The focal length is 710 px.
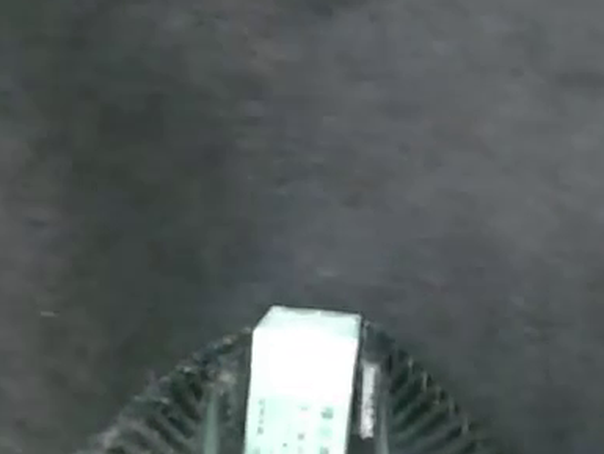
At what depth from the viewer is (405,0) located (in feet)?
0.400

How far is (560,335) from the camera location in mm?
128

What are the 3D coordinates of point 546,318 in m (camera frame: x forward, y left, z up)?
(0.128, -0.045, -0.017)

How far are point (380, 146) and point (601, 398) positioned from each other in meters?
0.062

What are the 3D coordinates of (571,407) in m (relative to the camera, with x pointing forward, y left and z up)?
(0.130, -0.051, -0.034)

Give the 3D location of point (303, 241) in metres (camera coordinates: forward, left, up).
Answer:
(0.130, 0.000, -0.003)

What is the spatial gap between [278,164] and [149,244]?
0.028 metres

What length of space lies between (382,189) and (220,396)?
0.046 metres

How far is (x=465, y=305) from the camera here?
129mm

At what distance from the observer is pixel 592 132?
122 millimetres

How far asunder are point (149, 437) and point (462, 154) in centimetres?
7.0

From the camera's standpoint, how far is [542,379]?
130mm

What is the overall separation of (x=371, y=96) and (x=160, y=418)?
64 mm

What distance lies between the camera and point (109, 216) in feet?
0.437

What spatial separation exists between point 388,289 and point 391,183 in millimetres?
20

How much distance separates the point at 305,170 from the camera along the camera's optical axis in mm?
128

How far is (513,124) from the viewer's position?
123 mm

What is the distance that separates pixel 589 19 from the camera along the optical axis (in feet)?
0.391
